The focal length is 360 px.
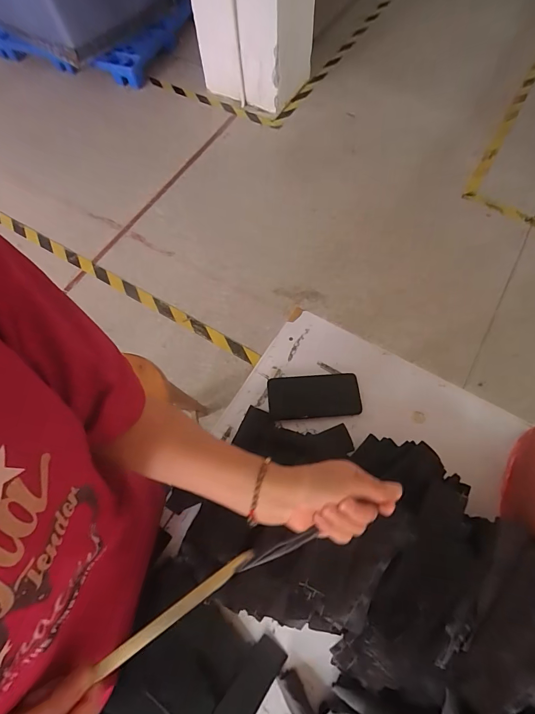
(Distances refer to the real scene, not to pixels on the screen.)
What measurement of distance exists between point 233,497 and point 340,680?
33.8 centimetres

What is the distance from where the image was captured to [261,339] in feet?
5.299

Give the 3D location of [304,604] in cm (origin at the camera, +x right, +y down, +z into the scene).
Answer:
(4.9, 33.0, 47.8)

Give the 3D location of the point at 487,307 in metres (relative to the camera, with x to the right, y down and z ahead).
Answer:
(1.002, -0.227, 1.638)

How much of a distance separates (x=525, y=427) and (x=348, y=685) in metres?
0.483

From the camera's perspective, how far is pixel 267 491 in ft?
1.203

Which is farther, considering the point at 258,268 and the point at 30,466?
the point at 258,268

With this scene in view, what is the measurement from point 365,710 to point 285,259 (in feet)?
5.288

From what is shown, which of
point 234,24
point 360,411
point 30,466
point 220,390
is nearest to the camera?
point 30,466

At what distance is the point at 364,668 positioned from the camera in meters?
0.460

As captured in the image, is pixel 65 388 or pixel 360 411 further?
pixel 360 411

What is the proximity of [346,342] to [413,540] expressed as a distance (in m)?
0.354

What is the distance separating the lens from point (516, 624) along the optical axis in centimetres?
41.5

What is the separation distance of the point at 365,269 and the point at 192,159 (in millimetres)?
1183

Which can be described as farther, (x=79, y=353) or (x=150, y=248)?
(x=150, y=248)

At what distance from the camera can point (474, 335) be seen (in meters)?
1.546

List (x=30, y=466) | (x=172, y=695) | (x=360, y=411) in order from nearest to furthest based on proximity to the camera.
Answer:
(x=30, y=466) < (x=172, y=695) < (x=360, y=411)

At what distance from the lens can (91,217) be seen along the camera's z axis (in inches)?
74.76

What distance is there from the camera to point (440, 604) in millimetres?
426

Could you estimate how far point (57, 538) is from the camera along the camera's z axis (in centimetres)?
25.4

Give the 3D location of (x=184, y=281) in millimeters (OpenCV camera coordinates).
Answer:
(-393, -360, 1708)

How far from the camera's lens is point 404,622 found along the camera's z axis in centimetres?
44.0

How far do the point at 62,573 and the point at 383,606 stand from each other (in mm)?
381
